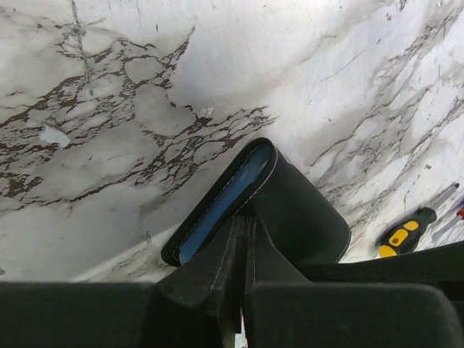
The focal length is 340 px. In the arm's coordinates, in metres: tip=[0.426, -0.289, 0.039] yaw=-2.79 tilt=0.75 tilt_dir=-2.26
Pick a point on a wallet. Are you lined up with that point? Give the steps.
Wallet: pixel (262, 187)
Where the gripper would land if it went straight down: (220, 206)
Error right in the picture ≈ 0.010 m
Error up in the picture ≈ 0.016 m
Picture right, in the arm's axes = (cos(yaw), sin(yaw)) = (cos(-2.79), sin(-2.79)) = (-0.939, -0.344)
Picture up, in the arm's axes = (-sin(yaw), cos(yaw)) = (0.344, -0.939)
Move = error right × picture right + error up × picture up = 0.010 × (-0.939, -0.344) + 0.016 × (0.344, -0.939) = (-0.004, -0.018) m
Goal = tip + move = (0.426, -0.289) + (-0.004, -0.018) = (0.422, -0.307) m
Length of the move = √((-0.004)² + (-0.018)²) = 0.018 m
Lined up (within 0.02 m)? 0.018 < 0.02, so yes
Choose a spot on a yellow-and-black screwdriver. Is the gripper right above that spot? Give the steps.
Yellow-and-black screwdriver: pixel (400, 239)
Where the gripper would land if it went straight down: (220, 206)
Error right in the picture ≈ 0.177 m
Error up in the picture ≈ -0.104 m
Picture right, in the arm's axes = (cos(yaw), sin(yaw)) = (cos(-2.79), sin(-2.79)) = (-0.939, -0.344)
Picture up, in the arm's axes = (-sin(yaw), cos(yaw)) = (0.344, -0.939)
Move = error right × picture right + error up × picture up = 0.177 × (-0.939, -0.344) + (-0.104) × (0.344, -0.939) = (-0.202, 0.037) m
Goal = tip + move = (0.426, -0.289) + (-0.202, 0.037) = (0.224, -0.252) m
Length of the move = √((-0.202)² + 0.037²) = 0.205 m
Lined up (within 0.02 m)? 0.205 ≥ 0.02, so no
